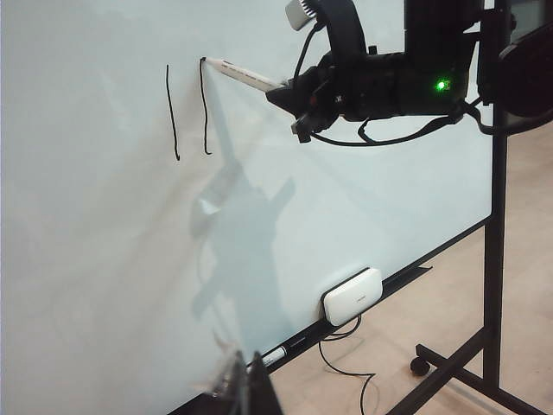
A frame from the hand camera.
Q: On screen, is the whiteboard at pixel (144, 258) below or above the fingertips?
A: Above
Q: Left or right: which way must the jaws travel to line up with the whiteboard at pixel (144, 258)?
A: Left
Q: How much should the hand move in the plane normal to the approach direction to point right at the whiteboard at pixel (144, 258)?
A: 167 millimetres left, 212 millimetres down
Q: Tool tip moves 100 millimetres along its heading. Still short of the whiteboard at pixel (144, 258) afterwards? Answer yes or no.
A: Yes
